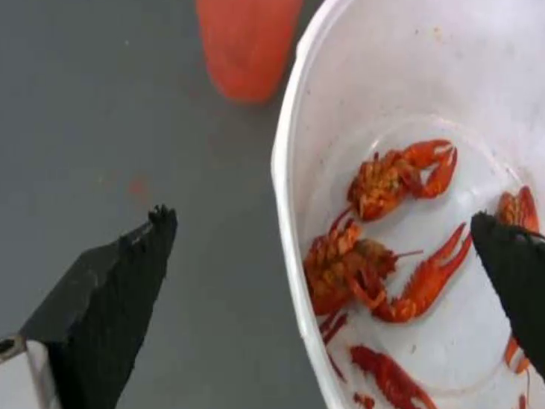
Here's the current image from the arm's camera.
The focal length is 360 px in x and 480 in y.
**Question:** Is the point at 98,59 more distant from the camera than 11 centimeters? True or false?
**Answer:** true

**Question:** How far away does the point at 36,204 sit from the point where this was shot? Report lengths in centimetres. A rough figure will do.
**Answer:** roughly 22 centimeters

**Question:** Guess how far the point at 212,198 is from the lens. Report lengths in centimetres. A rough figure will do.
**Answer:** roughly 23 centimeters

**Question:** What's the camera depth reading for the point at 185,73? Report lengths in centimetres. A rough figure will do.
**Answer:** roughly 26 centimeters

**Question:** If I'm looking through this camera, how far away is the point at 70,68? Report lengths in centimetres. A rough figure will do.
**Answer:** roughly 25 centimeters

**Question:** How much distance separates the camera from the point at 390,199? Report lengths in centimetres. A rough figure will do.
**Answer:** roughly 22 centimeters

